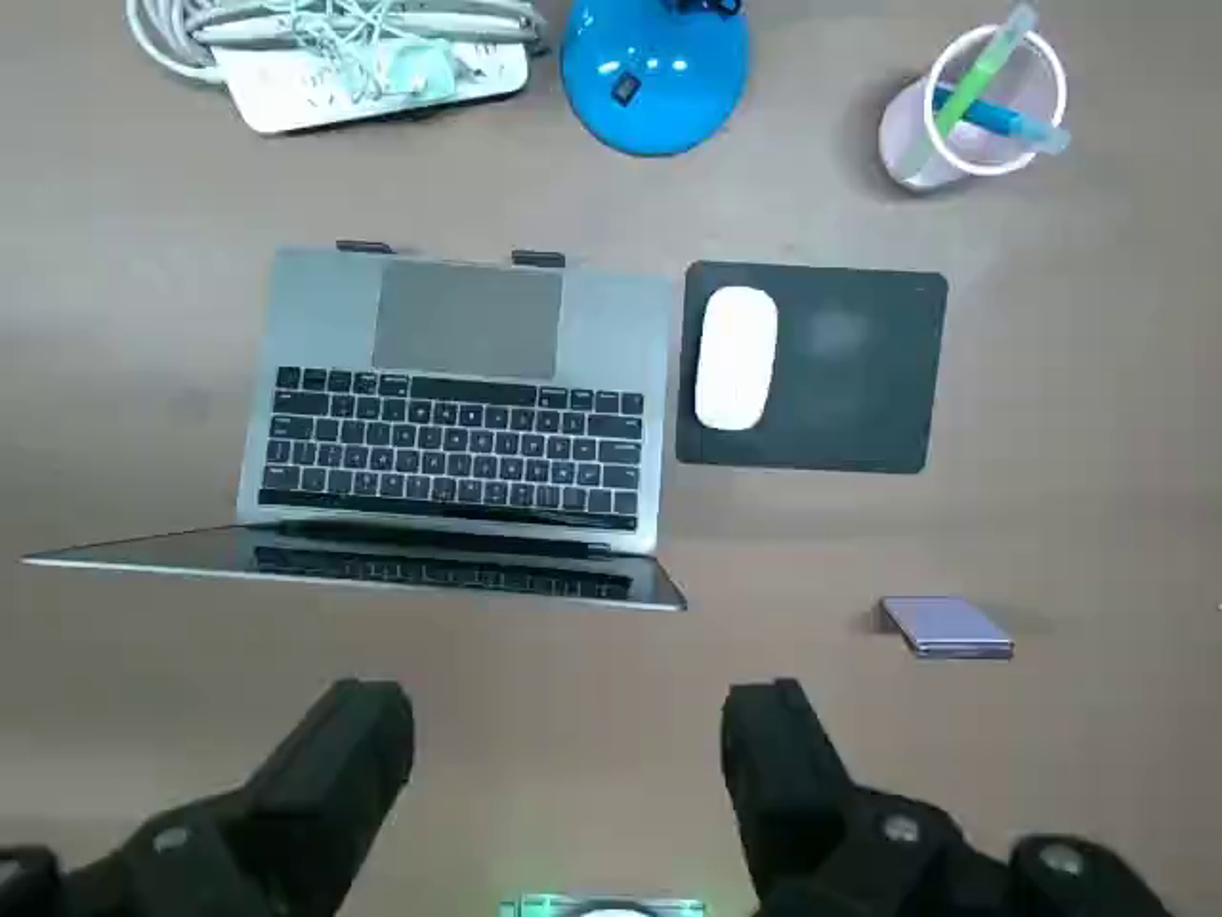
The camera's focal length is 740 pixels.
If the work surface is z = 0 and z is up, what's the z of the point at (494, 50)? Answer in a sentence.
Measured up from the work surface, the point at (494, 50) is at 3.5 cm.
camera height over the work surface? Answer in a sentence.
The lens's height over the work surface is 60.7 cm.
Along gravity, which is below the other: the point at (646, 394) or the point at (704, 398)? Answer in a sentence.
The one that's lower is the point at (704, 398).
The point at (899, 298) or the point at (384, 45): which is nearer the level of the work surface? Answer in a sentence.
The one that's lower is the point at (899, 298).
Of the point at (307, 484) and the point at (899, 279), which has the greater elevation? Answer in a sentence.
Of the point at (307, 484) and the point at (899, 279), the point at (307, 484) is higher.
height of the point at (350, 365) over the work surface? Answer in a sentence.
Measured up from the work surface, the point at (350, 365) is at 6.0 cm.
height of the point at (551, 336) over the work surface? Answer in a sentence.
Measured up from the work surface, the point at (551, 336) is at 4.5 cm.
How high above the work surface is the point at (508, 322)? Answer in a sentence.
Relative to the work surface, the height of the point at (508, 322) is 4.4 cm.
